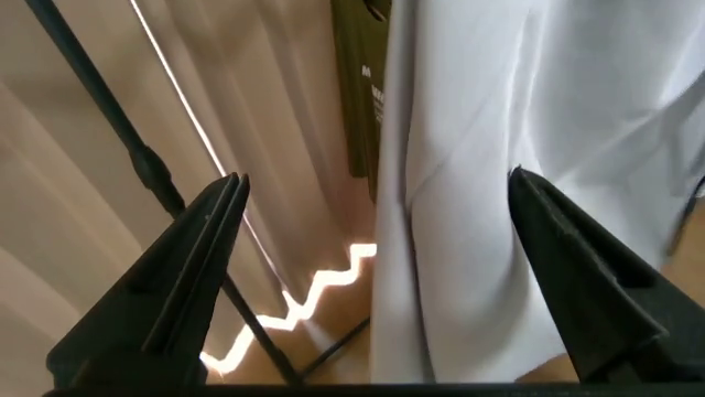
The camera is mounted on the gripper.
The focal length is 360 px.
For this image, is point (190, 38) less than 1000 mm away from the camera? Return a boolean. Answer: true
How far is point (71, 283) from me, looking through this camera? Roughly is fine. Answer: 655 mm
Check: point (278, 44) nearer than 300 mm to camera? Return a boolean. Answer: false
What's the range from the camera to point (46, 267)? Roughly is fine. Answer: 619 mm
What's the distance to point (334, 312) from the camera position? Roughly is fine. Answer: 1101 mm
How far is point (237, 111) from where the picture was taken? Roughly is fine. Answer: 676 mm
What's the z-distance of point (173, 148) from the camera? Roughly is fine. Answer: 639 mm
